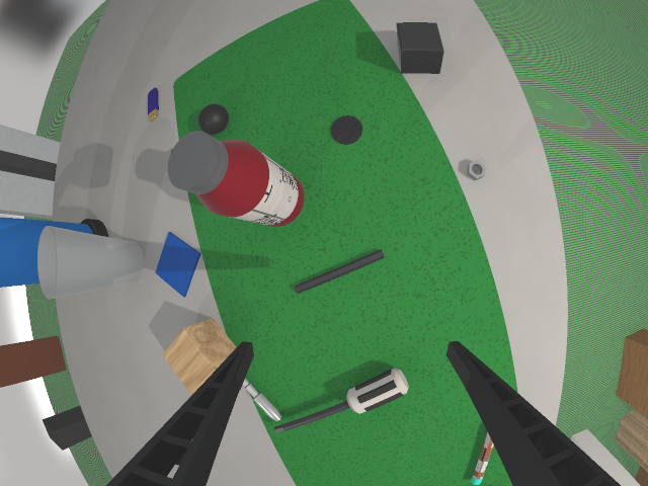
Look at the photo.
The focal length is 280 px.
Which one is farther, camera-wise: the screwdriver @ (x=360, y=398) or the plug @ (x=262, y=402)?
Answer:
plug
dist the block @ (x=197, y=352) to the screwdriver @ (x=360, y=398), in inches? Digits only.
Answer:
5.1
What's the camera depth reading for the surface at (x=269, y=315), in inches? Digits only.
Answer:
8.8
Is the bottle @ (x=235, y=179) at a shallower depth than the pencil @ (x=482, y=461)? Answer yes or no.
Answer:
Yes
